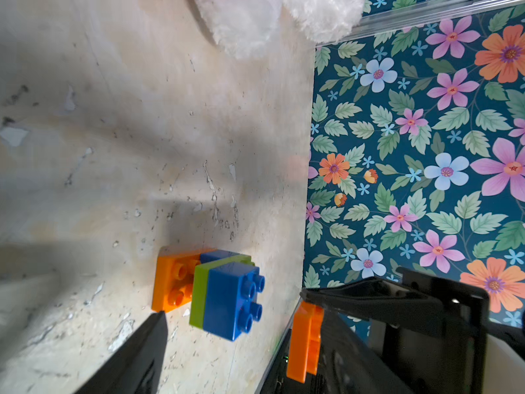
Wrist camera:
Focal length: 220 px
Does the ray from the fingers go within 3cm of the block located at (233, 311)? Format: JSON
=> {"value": true}
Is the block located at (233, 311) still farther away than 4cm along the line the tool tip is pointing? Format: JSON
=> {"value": false}
